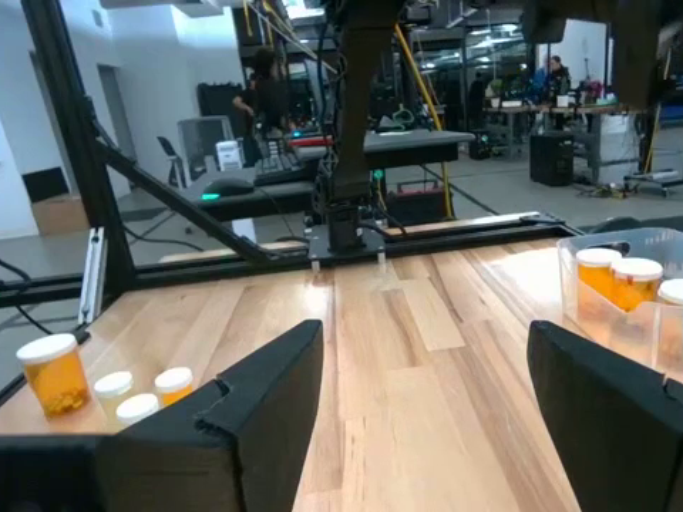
Q1. Relative move from jaws to the white round cap seen at 44,349?
[A] right by 12.7 in / down by 6.5 in / forward by 10.2 in
[B] right by 12.7 in / up by 6.5 in / forward by 10.2 in
[C] left by 12.7 in / up by 6.5 in / forward by 10.2 in
[D] left by 12.7 in / down by 6.5 in / forward by 10.2 in
A1. D

